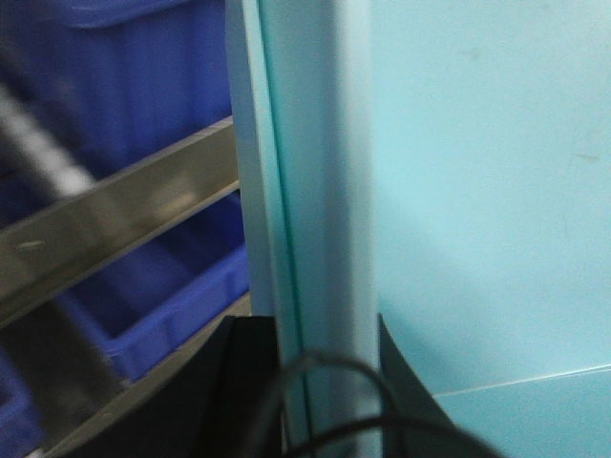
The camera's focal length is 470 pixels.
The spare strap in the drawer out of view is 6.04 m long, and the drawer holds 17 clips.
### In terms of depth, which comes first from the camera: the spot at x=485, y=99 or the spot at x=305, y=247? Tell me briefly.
The spot at x=305, y=247 is closest.

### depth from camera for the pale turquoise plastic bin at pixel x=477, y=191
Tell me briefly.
Somewhere near 7.0 inches.

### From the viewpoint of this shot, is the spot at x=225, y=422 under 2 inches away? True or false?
false

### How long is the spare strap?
6.04 m

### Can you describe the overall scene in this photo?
A pale turquoise surface with a raised, rounded edge fills the middle and right of the view. On the left, blurry dark blue containers sit among greyish metal-looking bars. A dark, curved, out-of-focus shape crosses the bottom of the frame.

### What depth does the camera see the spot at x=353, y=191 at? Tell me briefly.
About 2.9 inches from the camera.

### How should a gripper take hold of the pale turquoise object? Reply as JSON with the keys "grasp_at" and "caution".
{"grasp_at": "the raised, rounded edge", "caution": "close gently and check the grip before lifting"}

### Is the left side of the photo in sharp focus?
No, it's blurry.

